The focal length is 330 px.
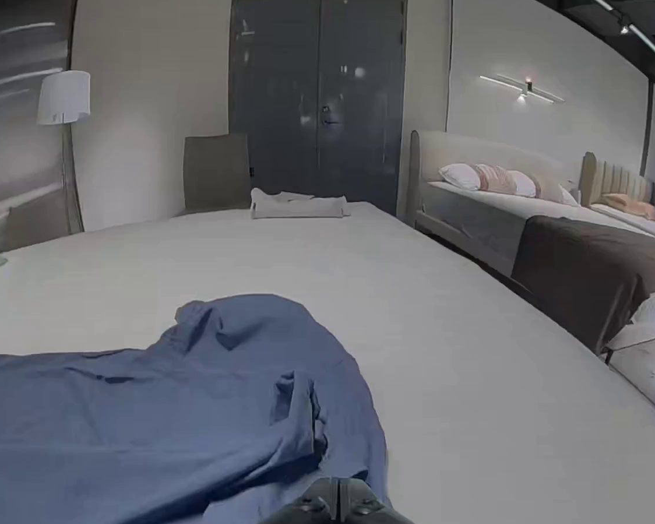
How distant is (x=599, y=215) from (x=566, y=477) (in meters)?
3.074

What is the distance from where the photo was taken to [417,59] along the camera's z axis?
8.477ft

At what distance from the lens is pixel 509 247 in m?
1.657

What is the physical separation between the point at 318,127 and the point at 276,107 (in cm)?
38.2

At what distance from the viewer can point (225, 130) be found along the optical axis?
2504 millimetres

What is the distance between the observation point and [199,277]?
1.881 ft

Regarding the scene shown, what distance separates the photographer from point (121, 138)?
229.2 centimetres

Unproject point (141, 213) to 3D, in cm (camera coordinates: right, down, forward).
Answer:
(-152.5, -46.9, 250.2)

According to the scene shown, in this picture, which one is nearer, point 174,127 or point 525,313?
point 525,313

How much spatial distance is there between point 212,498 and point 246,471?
33mm

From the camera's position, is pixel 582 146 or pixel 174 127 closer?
pixel 174 127

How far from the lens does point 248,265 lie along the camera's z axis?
62.2 centimetres

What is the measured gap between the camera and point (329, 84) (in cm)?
256.0

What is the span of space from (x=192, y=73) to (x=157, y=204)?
109.9cm

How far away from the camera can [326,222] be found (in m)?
0.964

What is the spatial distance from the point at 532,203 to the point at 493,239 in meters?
0.584

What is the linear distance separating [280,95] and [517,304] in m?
2.581

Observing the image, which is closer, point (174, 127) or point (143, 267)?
point (143, 267)

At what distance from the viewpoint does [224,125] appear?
2.489 meters

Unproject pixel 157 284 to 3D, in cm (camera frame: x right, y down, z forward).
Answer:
(-30.4, 2.9, 54.8)

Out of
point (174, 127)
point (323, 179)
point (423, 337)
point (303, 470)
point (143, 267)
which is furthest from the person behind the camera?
point (323, 179)

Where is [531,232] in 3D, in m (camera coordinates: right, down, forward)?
(1.022, -0.194, 1.485)

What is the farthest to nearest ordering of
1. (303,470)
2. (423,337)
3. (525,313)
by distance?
(525,313)
(423,337)
(303,470)
